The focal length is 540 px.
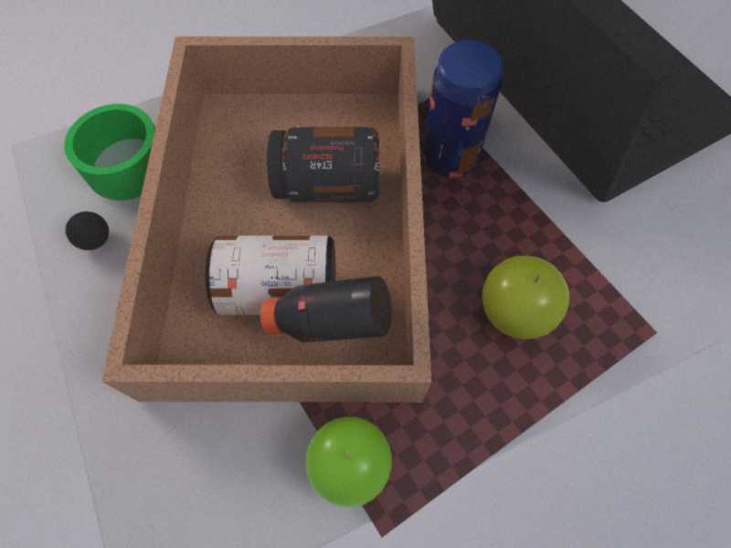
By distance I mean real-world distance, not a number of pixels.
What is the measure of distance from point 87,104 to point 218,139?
50.29 inches

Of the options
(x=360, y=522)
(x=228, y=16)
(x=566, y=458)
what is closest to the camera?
(x=360, y=522)

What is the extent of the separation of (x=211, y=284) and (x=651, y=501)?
112.8cm

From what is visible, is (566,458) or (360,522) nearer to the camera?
(360,522)

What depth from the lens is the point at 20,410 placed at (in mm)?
1244

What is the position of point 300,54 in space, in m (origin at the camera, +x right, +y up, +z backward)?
(-0.072, 0.241, -0.591)

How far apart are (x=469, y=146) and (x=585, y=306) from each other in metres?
0.20

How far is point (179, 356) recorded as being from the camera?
507mm

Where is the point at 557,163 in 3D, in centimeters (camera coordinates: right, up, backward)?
(21.7, 12.4, -60.7)

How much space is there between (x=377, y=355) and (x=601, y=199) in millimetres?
295

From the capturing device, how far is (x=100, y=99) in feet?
5.40

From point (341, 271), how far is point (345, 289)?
12.9cm

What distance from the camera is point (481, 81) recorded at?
0.47 meters

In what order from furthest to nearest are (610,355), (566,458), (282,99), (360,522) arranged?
(566,458) → (282,99) → (610,355) → (360,522)

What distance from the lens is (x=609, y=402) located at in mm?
1250

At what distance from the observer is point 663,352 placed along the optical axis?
1.683 ft

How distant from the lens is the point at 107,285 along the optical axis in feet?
1.78

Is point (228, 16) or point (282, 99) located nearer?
point (282, 99)

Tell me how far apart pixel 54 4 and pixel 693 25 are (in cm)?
195.3

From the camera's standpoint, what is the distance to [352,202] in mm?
580

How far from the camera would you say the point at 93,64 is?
67.22 inches

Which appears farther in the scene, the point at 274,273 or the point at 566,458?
the point at 566,458

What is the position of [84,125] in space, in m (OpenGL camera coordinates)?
(-0.300, 0.159, -0.575)
